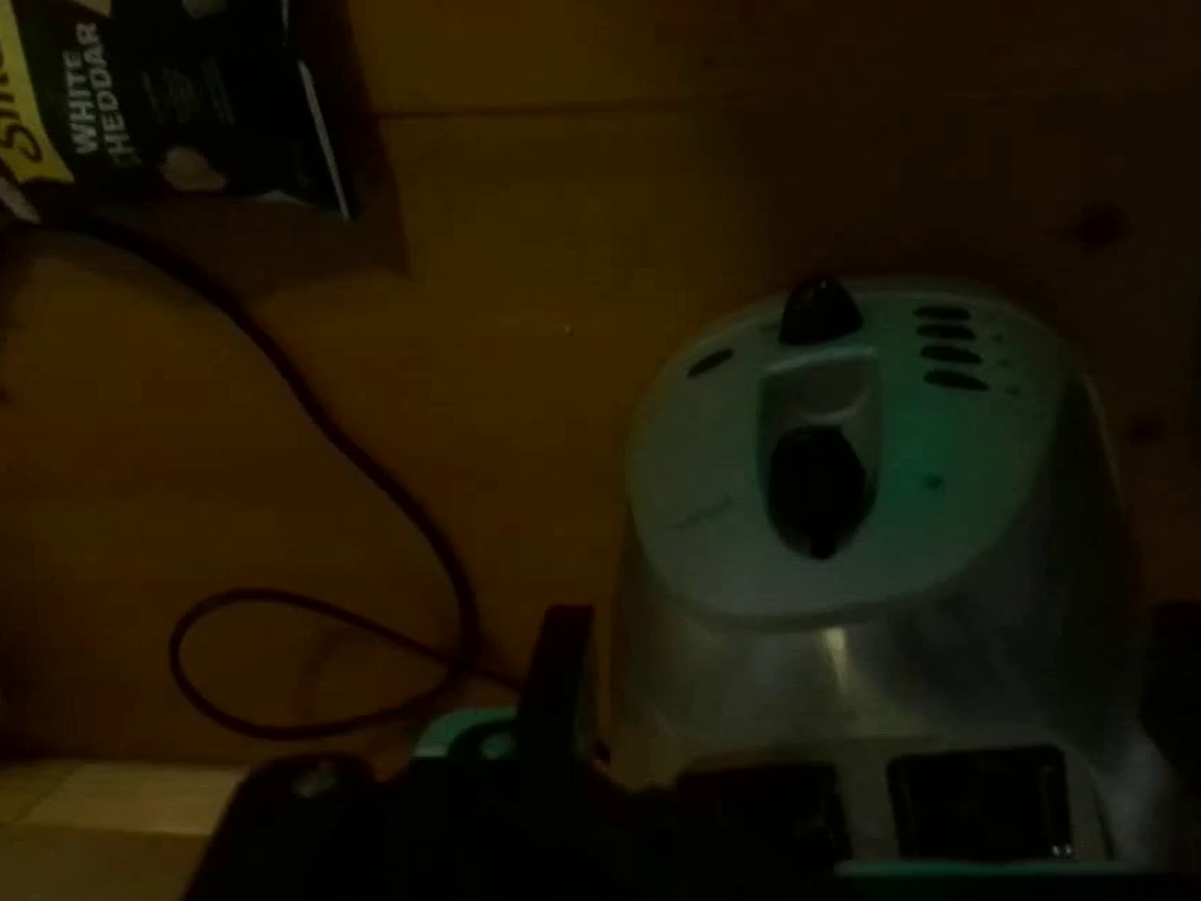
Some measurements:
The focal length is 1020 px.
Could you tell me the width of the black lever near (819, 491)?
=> 2.3 centimetres.
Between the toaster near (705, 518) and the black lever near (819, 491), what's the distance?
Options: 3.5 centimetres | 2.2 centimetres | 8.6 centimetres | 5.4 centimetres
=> 3.5 centimetres
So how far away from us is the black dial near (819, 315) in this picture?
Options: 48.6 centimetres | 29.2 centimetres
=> 29.2 centimetres
